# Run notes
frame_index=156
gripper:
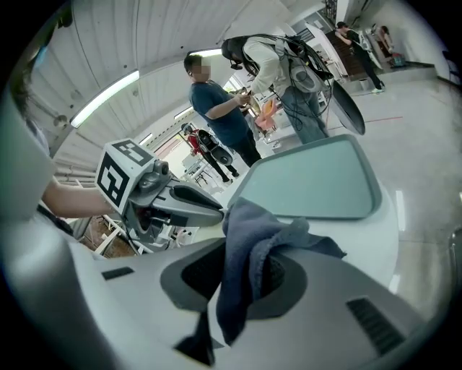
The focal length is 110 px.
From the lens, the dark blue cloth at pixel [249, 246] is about 7.7 cm away.
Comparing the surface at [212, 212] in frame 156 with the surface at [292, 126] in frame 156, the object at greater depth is the surface at [292, 126] in frame 156.
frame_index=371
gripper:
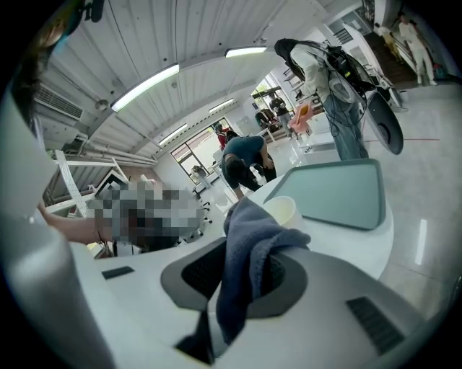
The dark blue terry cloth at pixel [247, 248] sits 7.6 cm from the camera.
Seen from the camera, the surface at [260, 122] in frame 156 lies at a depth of 265.4 cm.
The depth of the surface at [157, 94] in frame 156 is 187.1 cm.
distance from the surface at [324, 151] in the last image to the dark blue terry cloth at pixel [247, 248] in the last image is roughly 140.4 cm
